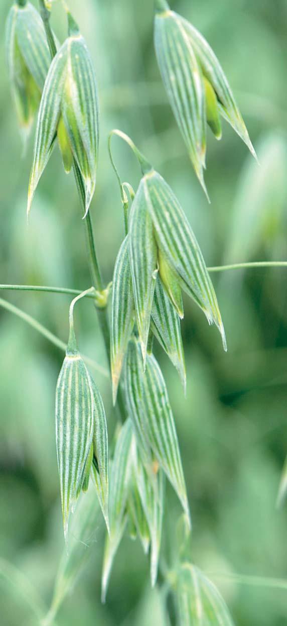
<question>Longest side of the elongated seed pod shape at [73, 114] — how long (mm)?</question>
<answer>22 mm.</answer>
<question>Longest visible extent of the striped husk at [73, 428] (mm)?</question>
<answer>23 mm.</answer>
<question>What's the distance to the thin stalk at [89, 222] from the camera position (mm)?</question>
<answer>147 mm.</answer>
